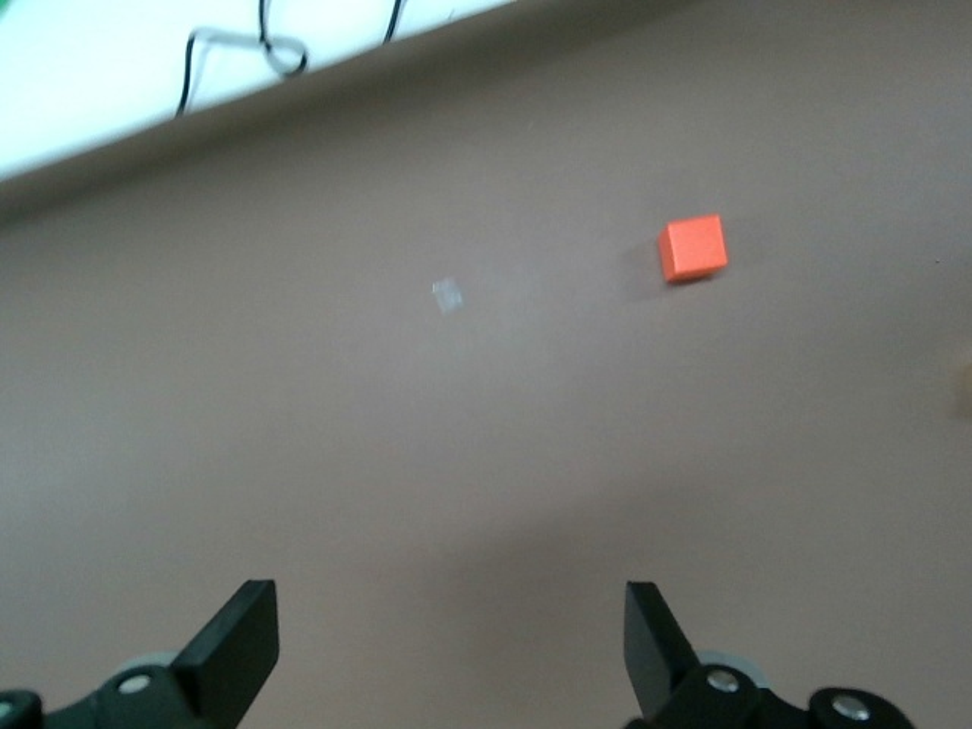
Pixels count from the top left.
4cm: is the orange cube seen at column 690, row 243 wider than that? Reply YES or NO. YES
